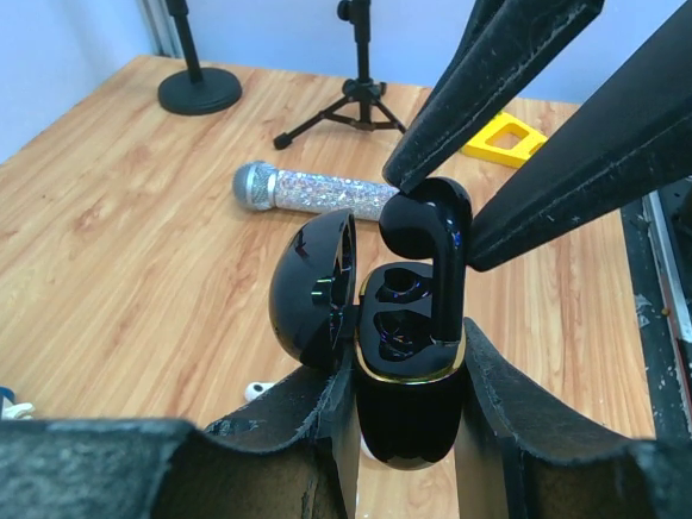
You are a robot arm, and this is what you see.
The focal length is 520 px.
Say the depth of pixel (70,81).
a) 436 mm
b) 726 mm
b

What's the depth to pixel (241,97)?
a) 493 mm
b) 740 mm
b

What distance separates pixel (19,116) from the camera?
a) 662 mm
b) 1083 mm
a

For this image, determine the depth of pixel (635,364).
a) 400 mm
b) 602 mm
a

Estimate depth: pixel (562,55).
a) 1236 mm
b) 706 mm
b

What depth would a depth sensor at the camera report for pixel (473,443)?
a) 14 mm
b) 51 mm
c) 99 mm
d) 26 mm
c

What's the camera's distance to pixel (680,156)?
a) 65 mm
b) 134 mm
a

From pixel (680,156), how far is pixel (70,81)?
a) 3255 mm
b) 1618 mm
c) 6549 mm
d) 804 mm
d

